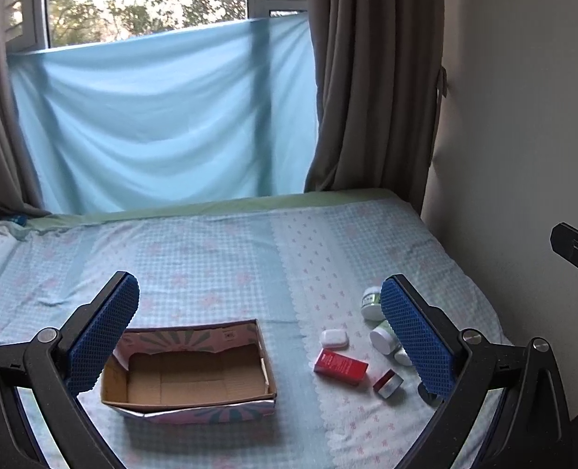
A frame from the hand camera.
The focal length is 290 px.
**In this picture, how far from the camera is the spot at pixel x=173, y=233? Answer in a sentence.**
The spot at pixel x=173, y=233 is at a depth of 33.8 in.

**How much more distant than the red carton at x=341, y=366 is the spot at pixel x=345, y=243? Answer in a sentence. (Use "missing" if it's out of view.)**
Seen from the camera, the spot at pixel x=345, y=243 lies further off than the red carton at x=341, y=366 by about 12.5 in.

